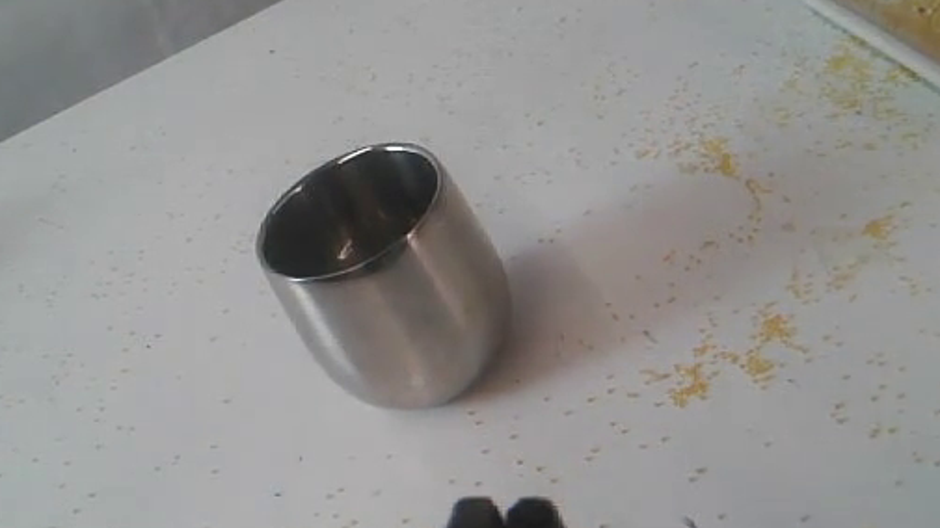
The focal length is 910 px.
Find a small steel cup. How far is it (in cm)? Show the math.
Location: (421, 326)
Edge pixels: (322, 165), (458, 393)
Size in pixels = sqrt((458 - 322)^2 + (393 - 165)^2) = 265 px
Actual size: about 9.3 cm
Distance = focal length * actual size / size in pixels = 910 * 9.3 / 265 = 31.9 cm
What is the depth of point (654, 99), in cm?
41.7
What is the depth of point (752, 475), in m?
0.27
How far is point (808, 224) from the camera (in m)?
0.33
